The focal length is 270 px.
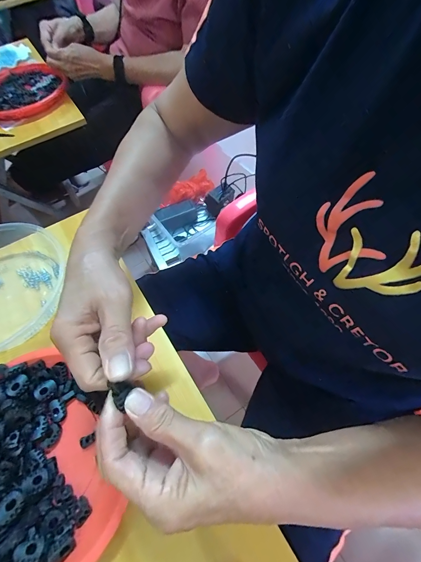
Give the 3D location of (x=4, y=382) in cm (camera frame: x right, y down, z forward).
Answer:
(-21.5, 10.5, 27.5)

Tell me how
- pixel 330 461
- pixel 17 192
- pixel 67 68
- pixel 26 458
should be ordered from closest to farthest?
pixel 330 461 → pixel 26 458 → pixel 67 68 → pixel 17 192

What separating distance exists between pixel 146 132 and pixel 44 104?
0.518 meters

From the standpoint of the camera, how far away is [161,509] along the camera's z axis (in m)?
0.162

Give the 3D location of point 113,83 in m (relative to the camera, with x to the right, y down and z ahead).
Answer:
(-0.261, -0.527, 0.687)

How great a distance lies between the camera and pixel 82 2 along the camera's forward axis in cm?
108.1

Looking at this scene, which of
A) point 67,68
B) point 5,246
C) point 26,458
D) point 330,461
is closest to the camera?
point 330,461

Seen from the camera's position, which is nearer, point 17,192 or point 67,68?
point 67,68

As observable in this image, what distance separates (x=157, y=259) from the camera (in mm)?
769

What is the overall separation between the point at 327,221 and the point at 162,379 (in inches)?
9.10

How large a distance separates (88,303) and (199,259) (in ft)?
1.027

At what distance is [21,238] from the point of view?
406 mm

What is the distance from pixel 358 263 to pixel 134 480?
0.207 metres

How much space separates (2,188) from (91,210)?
2.517 feet

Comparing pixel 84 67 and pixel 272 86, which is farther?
pixel 84 67

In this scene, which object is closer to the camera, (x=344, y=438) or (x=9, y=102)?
(x=344, y=438)

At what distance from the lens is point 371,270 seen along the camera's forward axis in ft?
0.640

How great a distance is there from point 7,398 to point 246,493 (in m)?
0.244

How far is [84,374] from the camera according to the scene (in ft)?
0.641

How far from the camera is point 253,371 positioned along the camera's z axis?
82.7 cm

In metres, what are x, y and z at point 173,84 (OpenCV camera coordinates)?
(-0.045, -0.232, 0.308)

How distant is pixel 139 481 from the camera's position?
0.168m

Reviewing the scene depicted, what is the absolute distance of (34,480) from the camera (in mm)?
242
